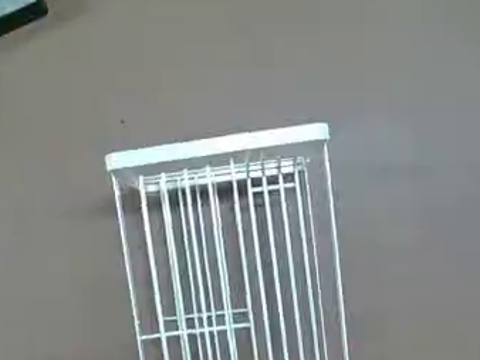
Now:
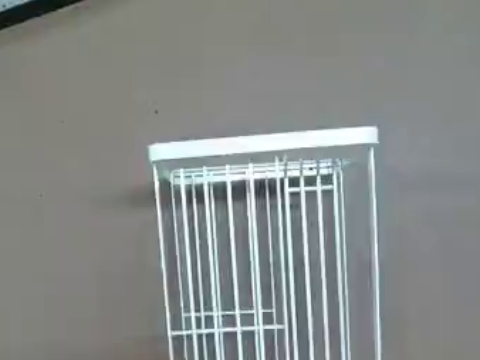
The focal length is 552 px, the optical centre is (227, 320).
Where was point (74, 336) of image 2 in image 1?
[52, 346]
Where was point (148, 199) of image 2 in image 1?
[112, 209]
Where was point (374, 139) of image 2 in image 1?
[326, 135]
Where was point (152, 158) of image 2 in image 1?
[109, 167]
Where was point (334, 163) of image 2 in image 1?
[295, 161]
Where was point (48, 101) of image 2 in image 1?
[14, 118]
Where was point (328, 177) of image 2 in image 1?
[290, 176]
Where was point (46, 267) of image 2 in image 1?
[20, 279]
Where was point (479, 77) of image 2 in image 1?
[431, 71]
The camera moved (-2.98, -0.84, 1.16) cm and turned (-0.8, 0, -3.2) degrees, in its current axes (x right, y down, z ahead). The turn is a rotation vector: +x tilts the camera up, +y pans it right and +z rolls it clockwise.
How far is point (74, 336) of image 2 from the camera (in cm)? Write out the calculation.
Match in image 1: (52, 346)
Lens distortion: small
With the camera's turn undone = (52, 346) rotated by (0.8, 0, 3.2) degrees = (51, 328)
Shift in x = 51 - 74 = -23 px
Pixels from centre = 51 - 227 = -176 px
Depth = (focal length * move right - pixels from centre * move ahead) / shift = (552 * (-2.98) - (-176) * 1.16) / (-23) = (-1644.96 - (-204.16)) / (-23) = -1440.8 / (-23) = 62.6 cm
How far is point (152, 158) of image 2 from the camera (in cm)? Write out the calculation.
Match in image 1: (109, 167)
Lens distortion: small
With the camera's turn undone = (109, 167) rotated by (0.8, 0, 3.2) degrees = (117, 152)
Shift in x = 117 - 152 = -35 px
Pixels from centre = 117 - 227 = -110 px
Depth = (focal length * move right - pixels from centre * move ahead) / shift = (552 * (-2.98) - (-110) * 1.16) / (-35) = (-1644.96 - (-127.6)) / (-35) = -1517.36 / (-35) = 43.4 cm
